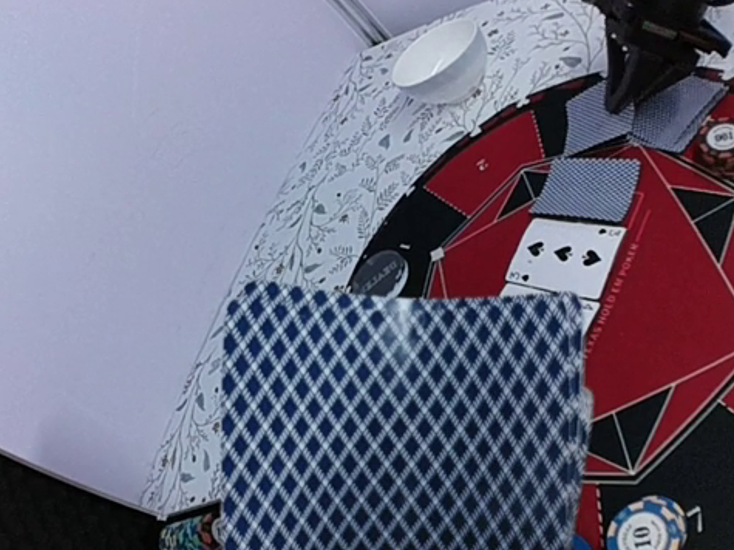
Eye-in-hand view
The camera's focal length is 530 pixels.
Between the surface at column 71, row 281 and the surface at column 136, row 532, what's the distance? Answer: About 298 mm, straight-line.
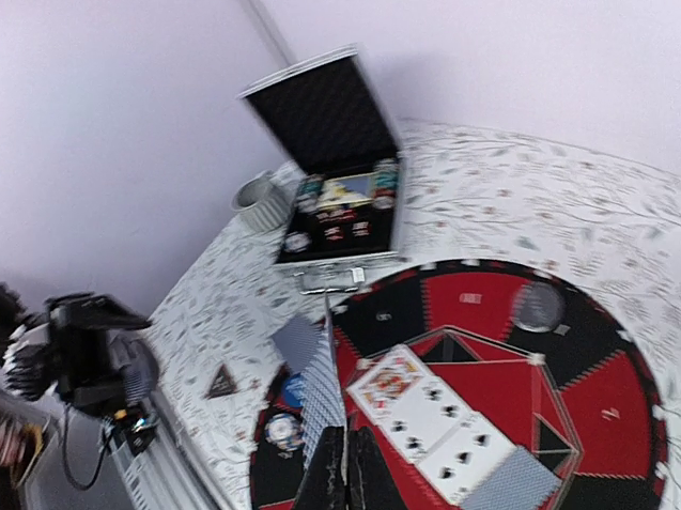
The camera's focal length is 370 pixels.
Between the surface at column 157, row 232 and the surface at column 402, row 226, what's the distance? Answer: About 531 mm, straight-line.
